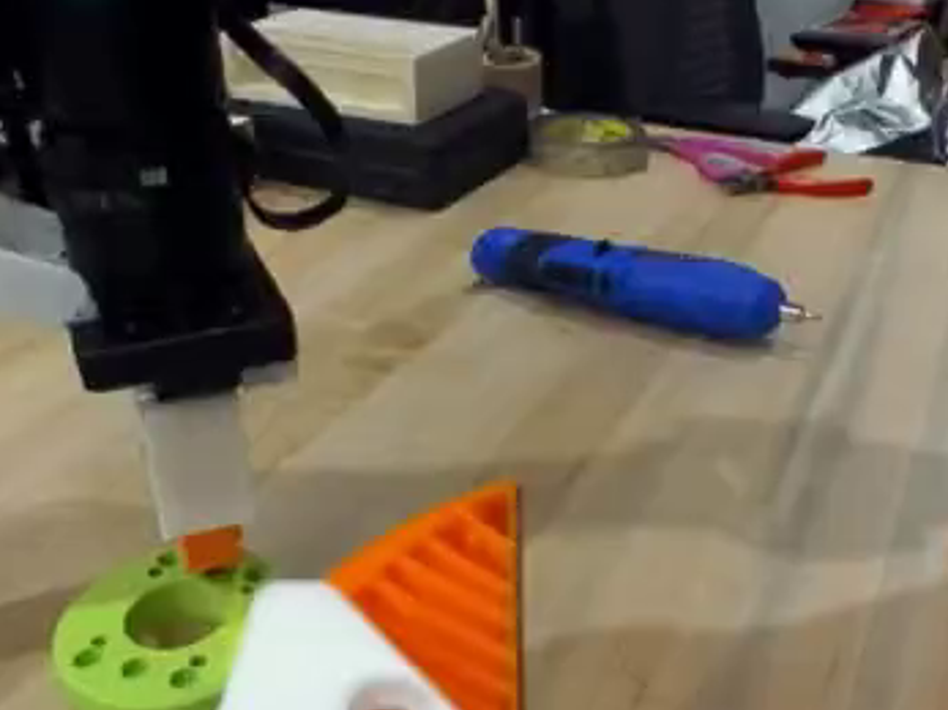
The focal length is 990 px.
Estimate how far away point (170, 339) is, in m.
0.301
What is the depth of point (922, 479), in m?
0.491
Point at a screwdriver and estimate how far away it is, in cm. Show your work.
Position in the image: (626, 282)
Endpoints: (474, 250), (803, 316)
Size in pixels = √((803 - 474)² + (316 - 250)²) = 336 px
Physical size ≈ 21.6 cm
Depth = focal length · physical size / size in pixels = 990 · 21.6 / 336 = 63.6 cm
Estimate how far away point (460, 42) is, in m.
0.804
